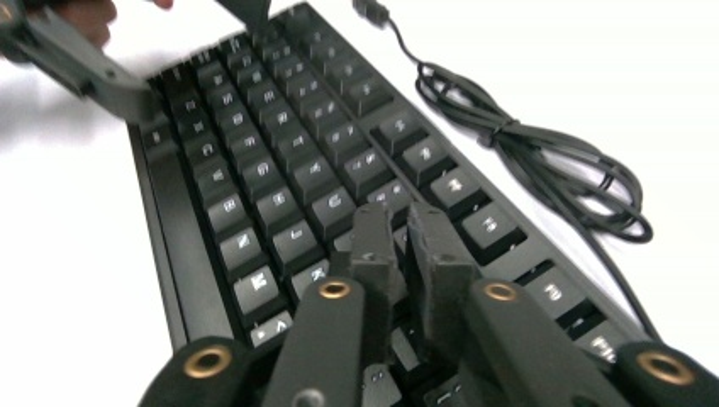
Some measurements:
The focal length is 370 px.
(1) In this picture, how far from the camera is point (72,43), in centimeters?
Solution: Its depth is about 12.9cm.
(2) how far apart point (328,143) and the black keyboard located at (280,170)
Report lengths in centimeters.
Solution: I get 2.4cm.
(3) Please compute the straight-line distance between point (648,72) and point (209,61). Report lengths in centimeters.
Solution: Looks like 23.3cm.
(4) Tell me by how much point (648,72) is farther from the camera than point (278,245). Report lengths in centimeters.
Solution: Estimated 4.3cm.
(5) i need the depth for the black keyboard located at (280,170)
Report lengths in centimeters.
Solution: The black keyboard located at (280,170) sits about 16.3cm away.
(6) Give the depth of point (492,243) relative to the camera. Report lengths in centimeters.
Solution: 12.0cm.
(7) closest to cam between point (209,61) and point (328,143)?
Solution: Should be point (328,143).
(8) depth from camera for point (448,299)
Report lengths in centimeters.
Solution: Approximately 7.0cm.
